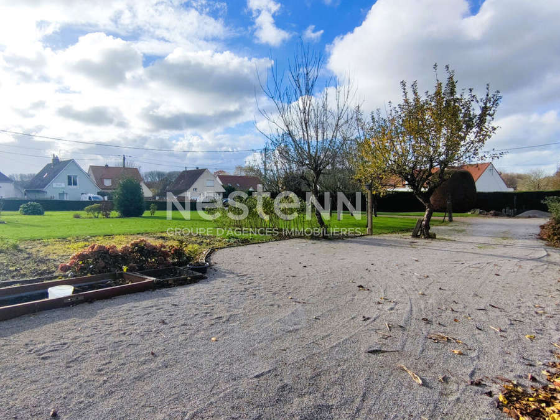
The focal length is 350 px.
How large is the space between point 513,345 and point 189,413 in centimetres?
310

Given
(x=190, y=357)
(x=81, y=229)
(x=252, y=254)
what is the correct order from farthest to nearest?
(x=81, y=229)
(x=252, y=254)
(x=190, y=357)

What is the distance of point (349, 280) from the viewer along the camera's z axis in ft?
19.7

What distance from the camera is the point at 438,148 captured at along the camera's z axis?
10521 millimetres

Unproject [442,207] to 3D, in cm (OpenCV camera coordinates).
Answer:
(1219, -19, 2702)

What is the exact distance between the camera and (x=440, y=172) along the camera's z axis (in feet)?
37.1

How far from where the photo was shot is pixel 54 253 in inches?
305

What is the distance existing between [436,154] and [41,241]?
38.5 ft

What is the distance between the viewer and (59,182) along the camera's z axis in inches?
1453

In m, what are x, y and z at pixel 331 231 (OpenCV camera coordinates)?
(1.89, 0.81, 13.14)

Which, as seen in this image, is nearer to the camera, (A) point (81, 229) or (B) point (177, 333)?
(B) point (177, 333)

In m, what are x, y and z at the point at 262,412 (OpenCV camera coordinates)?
(-0.12, 1.31, 2.26)

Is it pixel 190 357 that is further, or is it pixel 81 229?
pixel 81 229

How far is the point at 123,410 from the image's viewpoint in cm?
221

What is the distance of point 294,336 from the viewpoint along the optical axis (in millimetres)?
3518

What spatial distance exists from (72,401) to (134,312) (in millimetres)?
1871

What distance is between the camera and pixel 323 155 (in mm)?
11667

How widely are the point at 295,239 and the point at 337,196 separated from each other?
368 inches

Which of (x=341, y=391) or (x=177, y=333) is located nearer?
(x=341, y=391)

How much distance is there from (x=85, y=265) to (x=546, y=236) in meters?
13.1

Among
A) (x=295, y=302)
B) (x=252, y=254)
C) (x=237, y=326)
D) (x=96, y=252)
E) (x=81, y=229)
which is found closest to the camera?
(x=237, y=326)

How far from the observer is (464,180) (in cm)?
2717

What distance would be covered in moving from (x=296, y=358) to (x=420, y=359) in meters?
1.07
